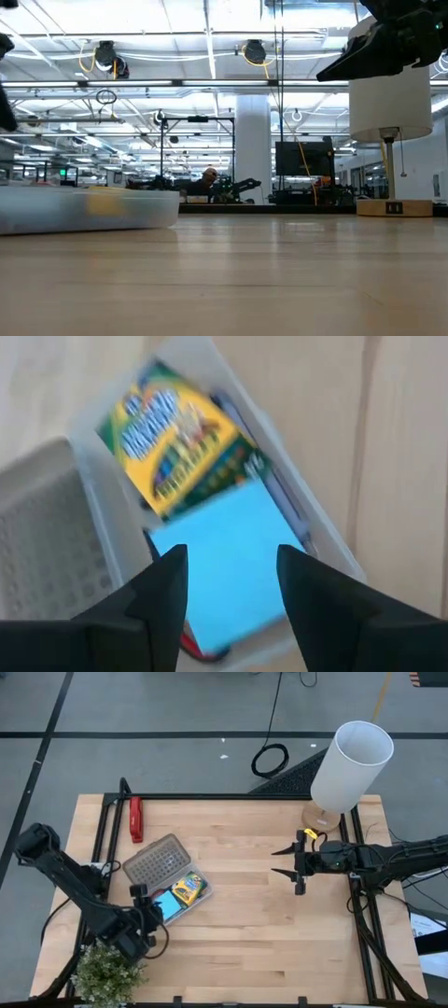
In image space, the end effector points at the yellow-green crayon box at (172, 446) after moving up.
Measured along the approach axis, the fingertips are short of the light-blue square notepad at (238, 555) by 5 centimeters.
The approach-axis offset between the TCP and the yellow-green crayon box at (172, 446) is 9 centimeters.
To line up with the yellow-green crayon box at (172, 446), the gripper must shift left.
